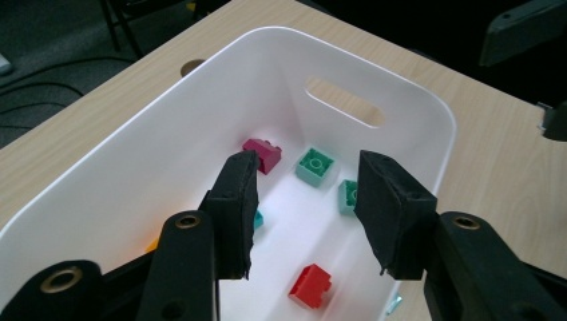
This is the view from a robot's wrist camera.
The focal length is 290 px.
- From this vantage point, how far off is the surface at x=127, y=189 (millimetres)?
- 213 millimetres
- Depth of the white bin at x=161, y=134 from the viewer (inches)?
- 8.6 inches
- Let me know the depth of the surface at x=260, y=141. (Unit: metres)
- 0.336 metres
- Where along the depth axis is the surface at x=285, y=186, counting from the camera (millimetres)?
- 328 millimetres
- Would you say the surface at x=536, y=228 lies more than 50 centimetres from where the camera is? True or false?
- false
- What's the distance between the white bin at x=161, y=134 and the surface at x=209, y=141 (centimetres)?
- 6.3 centimetres
